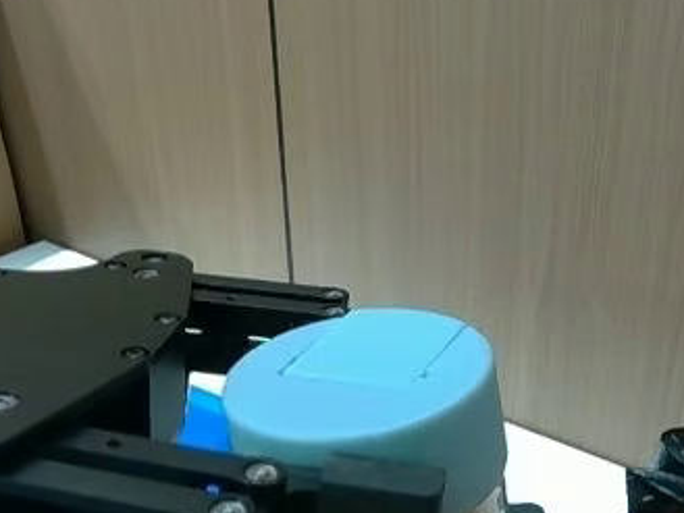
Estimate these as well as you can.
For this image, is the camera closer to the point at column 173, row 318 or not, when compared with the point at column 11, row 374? no
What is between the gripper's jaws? A light blue round container
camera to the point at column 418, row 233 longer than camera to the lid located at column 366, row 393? yes
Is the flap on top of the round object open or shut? Shut
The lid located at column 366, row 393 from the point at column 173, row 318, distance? 5.5 cm
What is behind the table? A wood-grain panel wall
